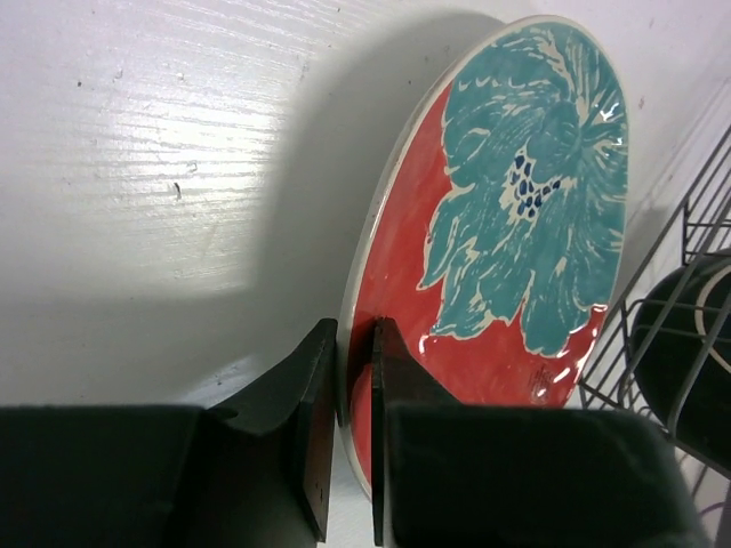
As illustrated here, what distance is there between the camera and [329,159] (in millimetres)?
139

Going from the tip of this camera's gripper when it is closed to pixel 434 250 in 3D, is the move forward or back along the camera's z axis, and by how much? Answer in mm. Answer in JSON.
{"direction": "forward", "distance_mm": 25}

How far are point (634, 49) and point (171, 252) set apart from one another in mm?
261

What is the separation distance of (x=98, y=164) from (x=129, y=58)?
0.025m

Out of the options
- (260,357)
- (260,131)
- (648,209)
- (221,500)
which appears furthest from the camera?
(648,209)

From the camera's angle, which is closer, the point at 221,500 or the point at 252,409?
the point at 221,500

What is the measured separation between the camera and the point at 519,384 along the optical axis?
0.833 feet

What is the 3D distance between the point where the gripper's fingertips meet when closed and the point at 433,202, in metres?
0.056

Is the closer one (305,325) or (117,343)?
(117,343)

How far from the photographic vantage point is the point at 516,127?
7.47 inches

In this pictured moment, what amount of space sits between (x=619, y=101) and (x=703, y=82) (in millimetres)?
157

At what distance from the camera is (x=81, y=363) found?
0.365 ft

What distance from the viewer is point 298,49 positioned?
0.123m

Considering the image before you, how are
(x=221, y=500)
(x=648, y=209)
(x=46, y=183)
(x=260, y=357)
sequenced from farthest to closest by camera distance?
(x=648, y=209) → (x=260, y=357) → (x=46, y=183) → (x=221, y=500)

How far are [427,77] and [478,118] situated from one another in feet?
0.086

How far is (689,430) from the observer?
0.288m

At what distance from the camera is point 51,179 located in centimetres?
9.6

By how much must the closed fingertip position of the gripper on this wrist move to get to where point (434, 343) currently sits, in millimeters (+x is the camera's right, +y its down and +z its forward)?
(35, 11, 45)

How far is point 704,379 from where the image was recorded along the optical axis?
28.6 centimetres

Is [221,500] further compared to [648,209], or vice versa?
[648,209]

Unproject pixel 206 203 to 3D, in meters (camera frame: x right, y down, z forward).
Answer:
(-0.044, -0.020, 0.119)

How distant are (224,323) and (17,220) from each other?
5.6 cm

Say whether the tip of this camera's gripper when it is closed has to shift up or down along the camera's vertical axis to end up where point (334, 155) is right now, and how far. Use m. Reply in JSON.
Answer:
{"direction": "up", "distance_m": 0.055}

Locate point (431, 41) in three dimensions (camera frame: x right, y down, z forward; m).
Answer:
(0.021, -0.081, 0.151)

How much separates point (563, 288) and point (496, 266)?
70 mm

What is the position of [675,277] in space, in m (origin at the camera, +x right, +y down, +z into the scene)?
(0.237, -0.002, 0.340)

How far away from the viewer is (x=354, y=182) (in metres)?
0.148
